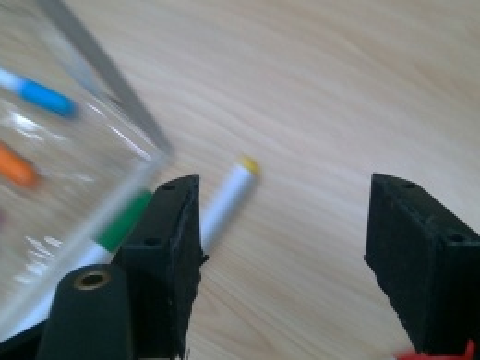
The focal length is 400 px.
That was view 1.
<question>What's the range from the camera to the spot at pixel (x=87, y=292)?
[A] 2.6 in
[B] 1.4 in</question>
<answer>[A]</answer>
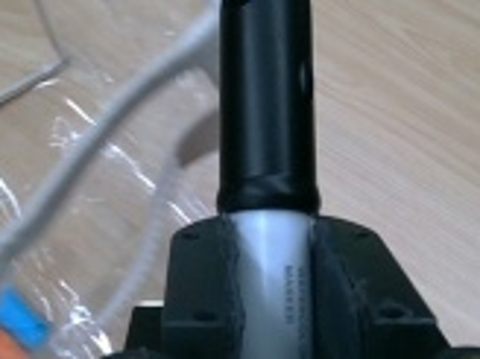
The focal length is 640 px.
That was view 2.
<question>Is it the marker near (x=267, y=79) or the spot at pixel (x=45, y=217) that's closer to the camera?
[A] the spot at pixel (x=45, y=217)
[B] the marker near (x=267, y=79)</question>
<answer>[B]</answer>
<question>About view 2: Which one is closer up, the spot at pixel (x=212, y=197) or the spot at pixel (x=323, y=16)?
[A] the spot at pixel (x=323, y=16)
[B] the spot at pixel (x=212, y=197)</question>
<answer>[B]</answer>
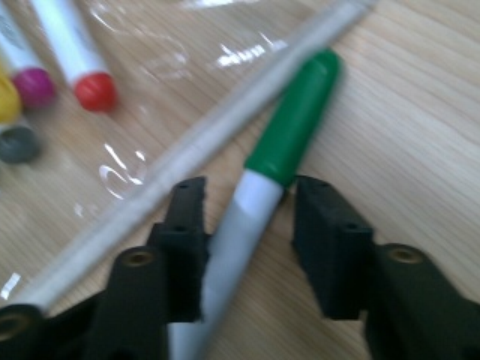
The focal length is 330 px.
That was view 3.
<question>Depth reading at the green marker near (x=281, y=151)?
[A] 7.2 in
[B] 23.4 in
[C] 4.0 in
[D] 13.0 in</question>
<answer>[C]</answer>
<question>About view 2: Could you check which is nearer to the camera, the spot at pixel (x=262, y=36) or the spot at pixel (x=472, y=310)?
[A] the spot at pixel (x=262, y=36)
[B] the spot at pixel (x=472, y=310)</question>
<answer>[A]</answer>
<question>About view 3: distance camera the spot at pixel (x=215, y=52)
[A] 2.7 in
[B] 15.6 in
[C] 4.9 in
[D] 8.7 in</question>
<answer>[C]</answer>
